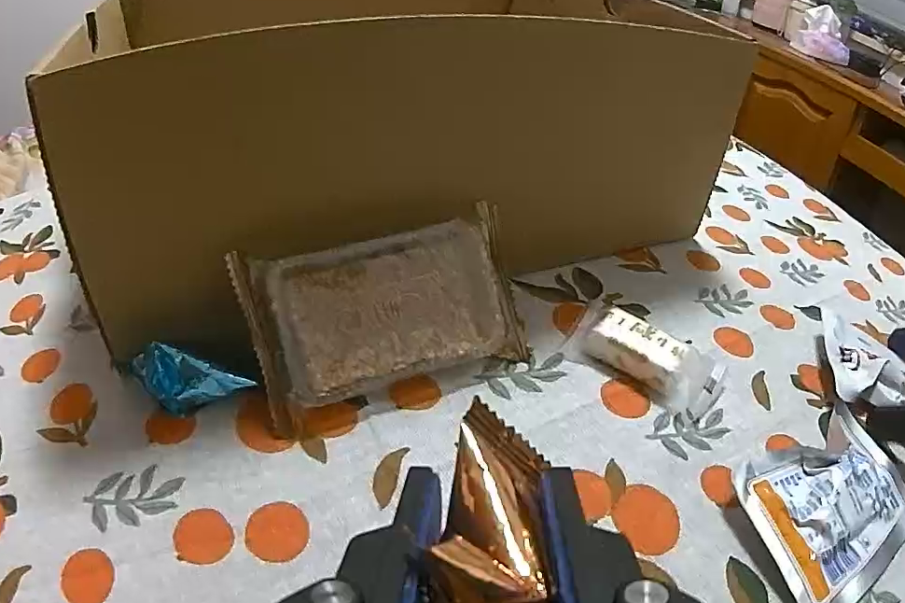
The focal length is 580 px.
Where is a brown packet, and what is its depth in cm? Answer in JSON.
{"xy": [383, 311], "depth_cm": 19.8}
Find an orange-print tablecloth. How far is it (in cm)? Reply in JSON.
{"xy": [34, 511], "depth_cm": 14.2}
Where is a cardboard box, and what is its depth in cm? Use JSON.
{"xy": [388, 129], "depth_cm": 18.2}
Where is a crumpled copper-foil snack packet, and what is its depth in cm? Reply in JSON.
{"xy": [491, 558], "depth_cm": 9.6}
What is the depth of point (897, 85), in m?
1.247
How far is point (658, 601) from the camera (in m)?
0.076
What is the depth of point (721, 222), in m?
0.344
